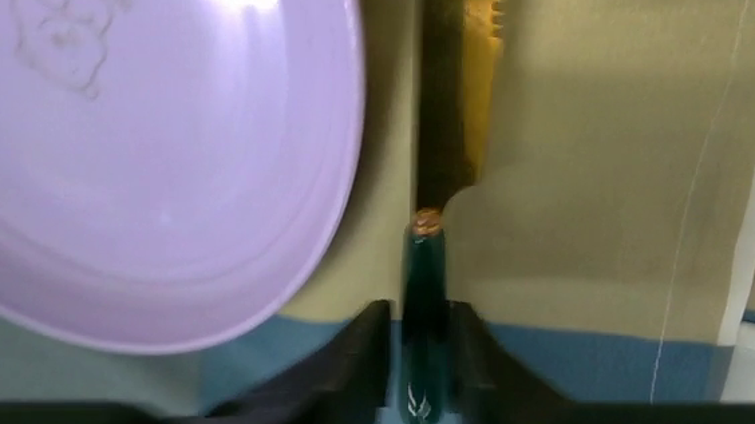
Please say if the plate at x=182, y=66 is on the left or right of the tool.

Left.

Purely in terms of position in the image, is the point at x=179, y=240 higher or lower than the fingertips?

The point at x=179, y=240 is higher in the image.

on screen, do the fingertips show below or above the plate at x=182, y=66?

In the photo, the fingertips are below the plate at x=182, y=66.

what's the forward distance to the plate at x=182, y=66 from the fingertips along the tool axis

Looks like 52 mm.

